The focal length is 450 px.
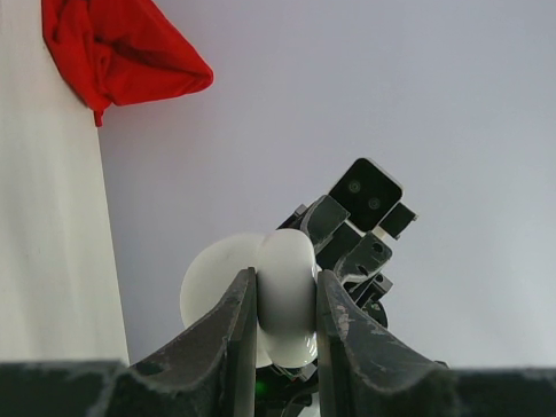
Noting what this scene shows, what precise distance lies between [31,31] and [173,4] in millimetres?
326

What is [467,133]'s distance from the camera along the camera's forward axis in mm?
823

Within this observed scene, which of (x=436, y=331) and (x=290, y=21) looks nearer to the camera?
(x=290, y=21)

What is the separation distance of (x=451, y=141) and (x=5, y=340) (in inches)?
29.46

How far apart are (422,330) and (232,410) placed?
2.792ft

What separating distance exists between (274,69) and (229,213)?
0.257 meters

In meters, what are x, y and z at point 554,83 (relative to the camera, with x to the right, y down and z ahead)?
(0.529, -0.241, 0.836)

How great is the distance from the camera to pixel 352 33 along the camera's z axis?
0.774 meters

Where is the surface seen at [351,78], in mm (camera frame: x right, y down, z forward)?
(128, -227, 782)

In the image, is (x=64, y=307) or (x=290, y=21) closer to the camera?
(x=64, y=307)

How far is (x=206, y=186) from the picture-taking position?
769 mm

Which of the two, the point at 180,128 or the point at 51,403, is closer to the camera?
the point at 51,403

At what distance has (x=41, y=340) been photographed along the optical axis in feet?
1.313

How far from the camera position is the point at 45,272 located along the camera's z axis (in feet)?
1.398

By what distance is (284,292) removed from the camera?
0.142 meters

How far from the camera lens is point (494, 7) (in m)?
0.803

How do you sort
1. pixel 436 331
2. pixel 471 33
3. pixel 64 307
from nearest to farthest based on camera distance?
pixel 64 307
pixel 471 33
pixel 436 331

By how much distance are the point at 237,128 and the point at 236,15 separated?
185 millimetres

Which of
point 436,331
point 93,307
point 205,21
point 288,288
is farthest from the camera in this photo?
point 436,331

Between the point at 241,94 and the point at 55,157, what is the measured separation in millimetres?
353

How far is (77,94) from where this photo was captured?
23.17 inches

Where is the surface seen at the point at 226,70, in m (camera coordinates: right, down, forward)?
(-0.085, -0.230, 0.753)

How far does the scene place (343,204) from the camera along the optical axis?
0.315 metres
